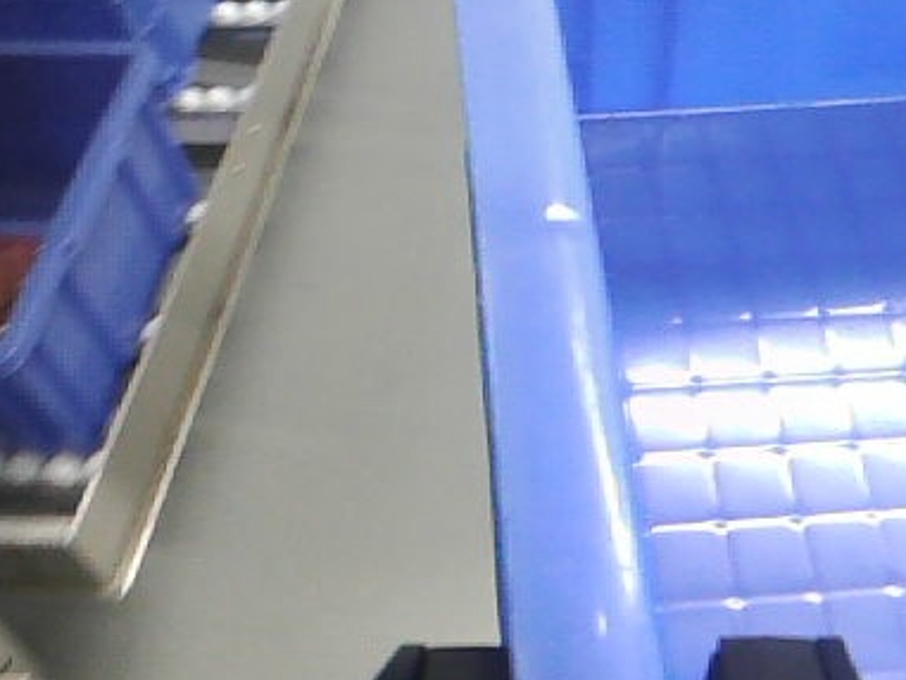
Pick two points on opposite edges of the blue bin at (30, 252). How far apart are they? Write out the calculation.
Physical span ≈ 39.1 cm
Edge pixels: (30, 53), (30, 448)
Apparent span = 448 − 53 = 395 px
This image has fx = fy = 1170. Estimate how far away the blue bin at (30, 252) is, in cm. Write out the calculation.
Depth = focal length × physical span / apparent span = 1170 × 39.1 / 395 = 115.8 cm
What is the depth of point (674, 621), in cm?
32.8
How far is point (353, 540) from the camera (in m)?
1.152
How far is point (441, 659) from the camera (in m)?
0.105
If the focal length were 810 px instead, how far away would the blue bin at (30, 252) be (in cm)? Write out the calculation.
Depth = focal length × physical span / apparent span = 810 × 39.1 / 395 = 80.2 cm
